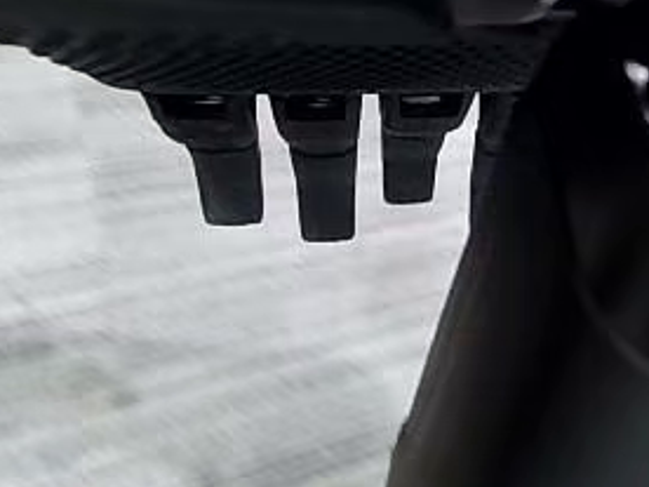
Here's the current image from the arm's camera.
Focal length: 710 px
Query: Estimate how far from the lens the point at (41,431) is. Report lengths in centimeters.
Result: 56.2cm or so.
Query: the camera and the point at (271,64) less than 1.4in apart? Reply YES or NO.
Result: NO.
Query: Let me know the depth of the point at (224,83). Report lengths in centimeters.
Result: Somewhere near 9.3cm.
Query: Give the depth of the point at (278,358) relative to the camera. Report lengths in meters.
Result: I'd estimate 0.594m.
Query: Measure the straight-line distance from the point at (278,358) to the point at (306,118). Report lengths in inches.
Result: Roughly 18.3in in a straight line.
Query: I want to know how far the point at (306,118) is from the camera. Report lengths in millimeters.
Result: That's 145mm.
